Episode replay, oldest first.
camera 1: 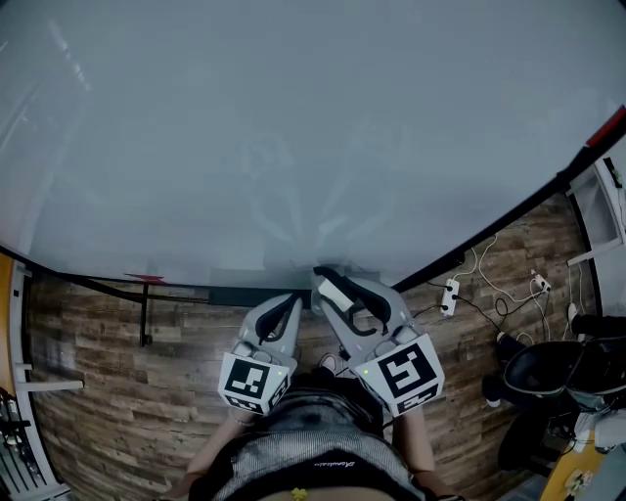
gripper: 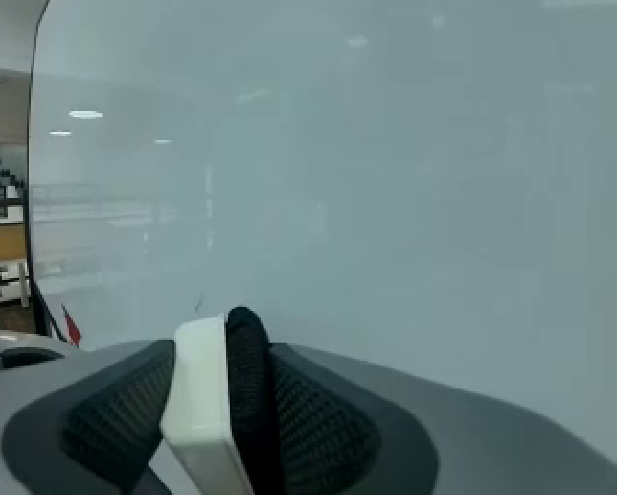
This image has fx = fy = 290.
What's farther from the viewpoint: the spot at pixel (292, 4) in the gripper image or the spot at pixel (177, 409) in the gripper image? The spot at pixel (292, 4) in the gripper image is the farther one.
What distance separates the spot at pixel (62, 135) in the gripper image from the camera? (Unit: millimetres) 346 millimeters from the camera.
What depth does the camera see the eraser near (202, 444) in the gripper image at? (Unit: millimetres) Roughly 89 millimeters.
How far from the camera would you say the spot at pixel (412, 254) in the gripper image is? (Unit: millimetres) 116 millimeters from the camera.
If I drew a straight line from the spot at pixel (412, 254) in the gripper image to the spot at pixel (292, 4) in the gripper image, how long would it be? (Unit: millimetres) Around 132 millimeters.
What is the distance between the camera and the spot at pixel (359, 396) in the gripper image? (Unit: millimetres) Depth: 79 millimeters.
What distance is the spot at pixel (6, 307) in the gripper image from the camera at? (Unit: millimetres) That's 1641 millimeters.
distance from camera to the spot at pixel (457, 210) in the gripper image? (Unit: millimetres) Its depth is about 104 millimeters.
